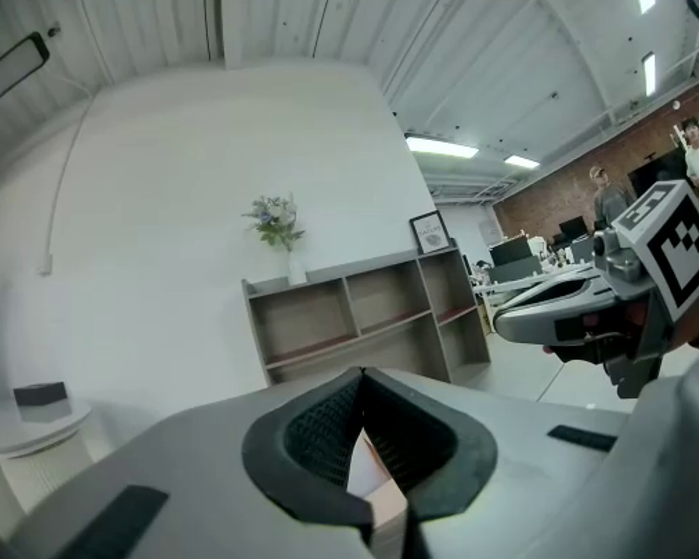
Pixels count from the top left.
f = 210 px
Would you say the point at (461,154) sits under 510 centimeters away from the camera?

yep

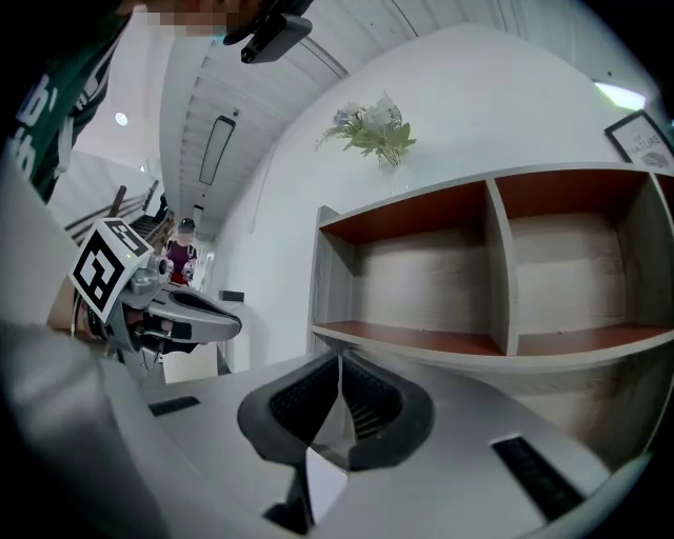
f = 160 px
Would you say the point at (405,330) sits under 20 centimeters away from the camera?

nope

